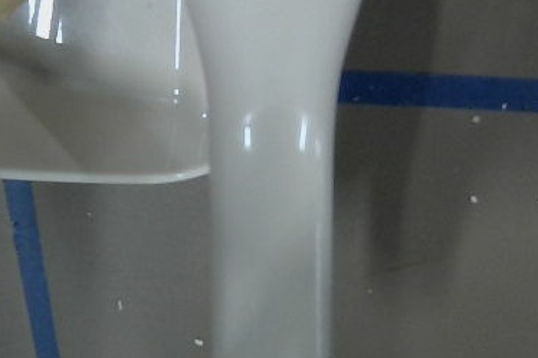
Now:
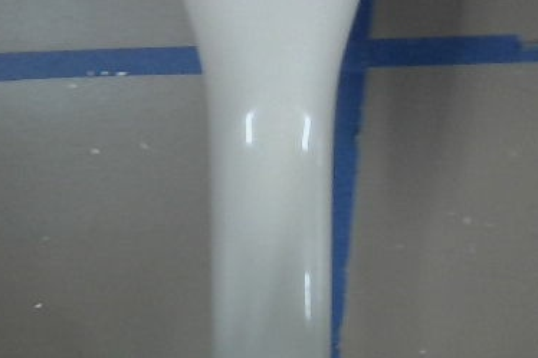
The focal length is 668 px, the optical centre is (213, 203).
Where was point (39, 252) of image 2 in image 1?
[356, 306]
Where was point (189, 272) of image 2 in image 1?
[534, 349]
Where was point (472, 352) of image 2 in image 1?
out of view
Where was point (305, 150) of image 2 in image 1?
moved
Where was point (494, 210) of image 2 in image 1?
out of view
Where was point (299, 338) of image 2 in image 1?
moved
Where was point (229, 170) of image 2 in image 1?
moved
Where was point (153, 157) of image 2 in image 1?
out of view
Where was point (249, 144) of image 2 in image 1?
moved
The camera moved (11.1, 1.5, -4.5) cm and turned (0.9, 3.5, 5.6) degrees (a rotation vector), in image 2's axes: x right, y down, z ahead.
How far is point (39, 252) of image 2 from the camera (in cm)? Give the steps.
In image 1: (356, 306)
Lens distortion: small
With the camera's turn undone = (356, 306) rotated by (-0.9, -3.5, -5.6) degrees = (324, 303)
Parallax in x = 324 − 39 = 285 px
Pixels from centre = 324 − 213 = 111 px
Depth = (focal length × move right − pixels from centre × move ahead) / parallax = (668 × 11.1 − 111 × (-4.5)) / 285 = (7414.8 − (-499.5)) / 285 = 7914.3 / 285 = 27.8 cm
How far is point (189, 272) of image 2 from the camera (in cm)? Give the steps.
In image 1: (534, 349)
Lens distortion: small
With the camera's turn undone = (534, 349) rotated by (-0.9, -3.5, -5.6) degrees = (499, 327)
Parallax in x = 499 − 189 = 310 px
Pixels from centre = 499 − 213 = 286 px
Depth = (focal length × move right − pixels from centre × move ahead) / parallax = (668 × 11.1 − 286 × (-4.5)) / 310 = (7414.8 − (-1287)) / 310 = 8701.8 / 310 = 28.1 cm
